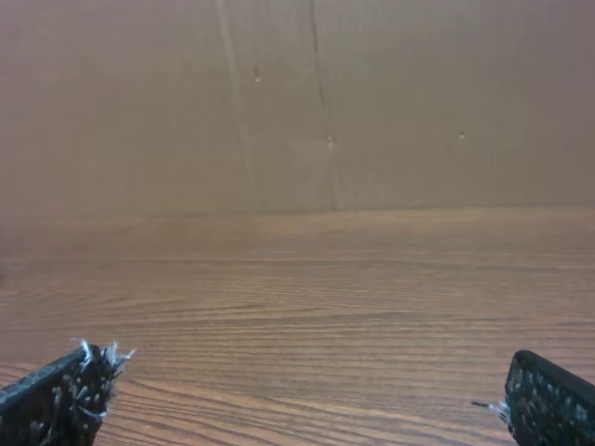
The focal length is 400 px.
Work out how far the spot at pixel (477, 356) is from the spot at pixel (182, 227). Measure in centimetres. Round it. Straight line: 52 centimeters.
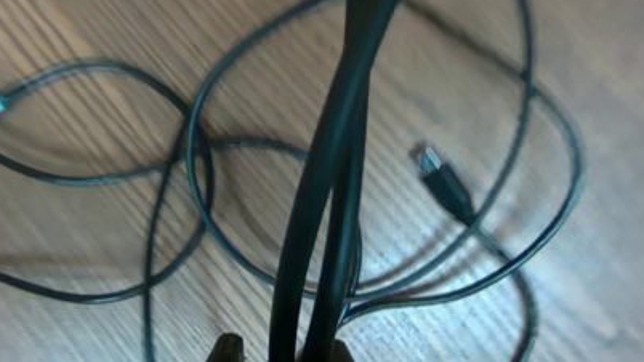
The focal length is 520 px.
Work out how far the spot at pixel (172, 226) is from the spot at pixel (52, 104). Measure in centimetres. Round it. Straight line: 10 centimeters.
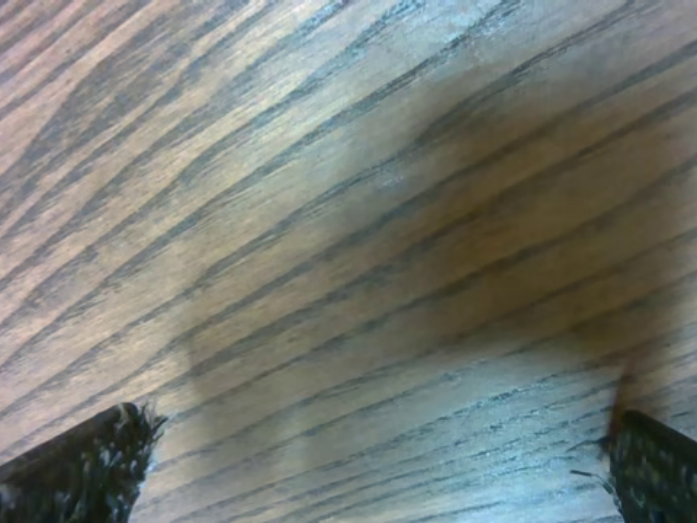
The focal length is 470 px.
Work out how far the spot at pixel (418, 128) is from the spot at pixel (314, 80). Measure in centimetres. Round it. Straight line: 2 centimeters.
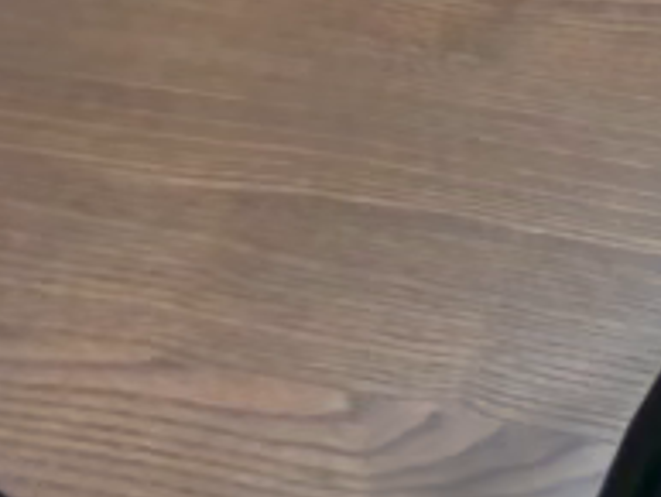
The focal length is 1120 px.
Work out how far the spot at pixel (375, 66) is from the spot at pixel (101, 265). Measure in centimetres. Round it. Straight line: 15 centimeters.
